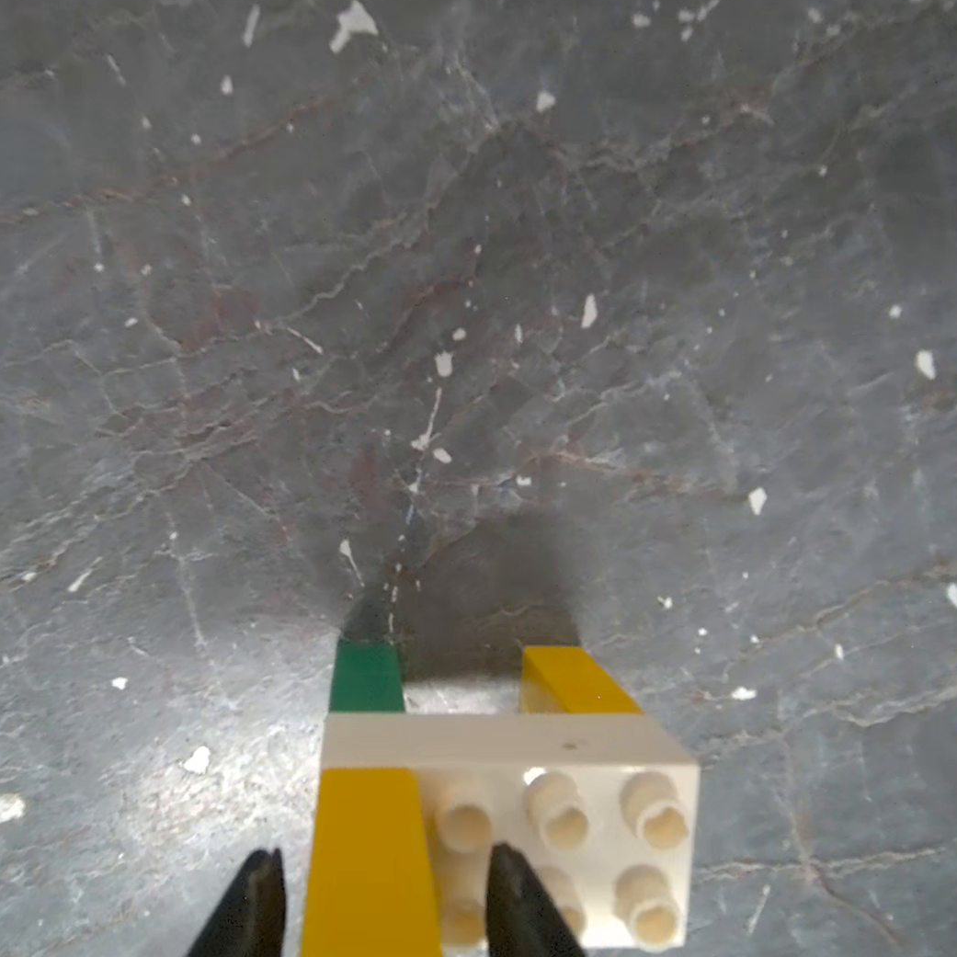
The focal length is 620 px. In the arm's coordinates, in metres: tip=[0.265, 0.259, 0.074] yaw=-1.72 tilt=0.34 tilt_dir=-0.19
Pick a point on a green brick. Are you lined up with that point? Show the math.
Green brick: at (363, 677)
Spot straight below the gripper: (397, 876)
Error right in the image: about -0.008 m
Error up in the image: about 0.011 m
Image right, in the arm's axes = (cos(yaw), sin(yaw)) = (cos(-1.72), sin(-1.72)) = (-0.149, -0.989)
Image up, in the arm's axes = (-sin(yaw), cos(yaw)) = (0.989, -0.149)
Move = error right * image right + error up * image up = -0.008 * (-0.149, -0.989) + 0.011 * (0.989, -0.149) = (0.012, 0.006) m
Goal = tip + move = (0.265, 0.259) + (0.012, 0.006) = (0.277, 0.265) m
Length of the move = sqrt(0.012^2 + 0.006^2) = 0.013 m
Lined up (within 0.02 m)? 0.013 < 0.02, so yes
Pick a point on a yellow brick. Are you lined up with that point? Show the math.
Yellow brick: at (369, 879)
Spot straight below the gripper: (397, 876)
Error right in the image: about -0.004 m
Error up in the image: about 0.008 m
Image right, in the arm's axes = (cos(yaw), sin(yaw)) = (cos(-1.72), sin(-1.72)) = (-0.149, -0.989)
Image up, in the arm's axes = (-sin(yaw), cos(yaw)) = (0.989, -0.149)
Move = error right * image right + error up * image up = -0.004 * (-0.149, -0.989) + 0.008 * (0.989, -0.149) = (0.009, 0.003) m
Goal = tip + move = (0.265, 0.259) + (0.009, 0.003) = (0.274, 0.262) m
Length of the move = sqrt(0.009^2 + 0.003^2) = 0.009 m
Lined up (within 0.02 m)? 0.009 < 0.02, so yes
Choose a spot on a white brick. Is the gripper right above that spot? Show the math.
White brick: at (575, 830)
Spot straight below the gripper: (397, 876)
Error right in the image: about 0.030 m
Error up in the image: about 0.001 m
Image right, in the arm's axes = (cos(yaw), sin(yaw)) = (cos(-1.72), sin(-1.72)) = (-0.149, -0.989)
Image up, in the arm's axes = (-sin(yaw), cos(yaw)) = (0.989, -0.149)
Move = error right * image right + error up * image up = 0.030 * (-0.149, -0.989) + 0.001 * (0.989, -0.149) = (-0.003, -0.030) m
Goal = tip + move = (0.265, 0.259) + (-0.003, -0.030) = (0.262, 0.229) m
Length of the move = sqrt((-0.003)^2 + (-0.030)^2) = 0.030 m
Lined up (within 0.02 m)? 0.030 >= 0.02, so no
